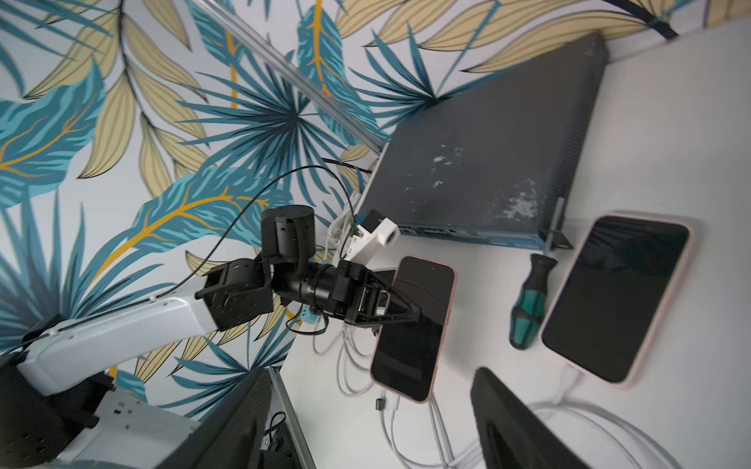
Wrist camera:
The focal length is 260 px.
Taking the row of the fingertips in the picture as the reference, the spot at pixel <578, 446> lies below it.
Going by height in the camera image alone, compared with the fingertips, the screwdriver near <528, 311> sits higher.
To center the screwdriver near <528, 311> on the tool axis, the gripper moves 0.168 m right and 0.110 m down.
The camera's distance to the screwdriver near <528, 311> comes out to 0.281 m.
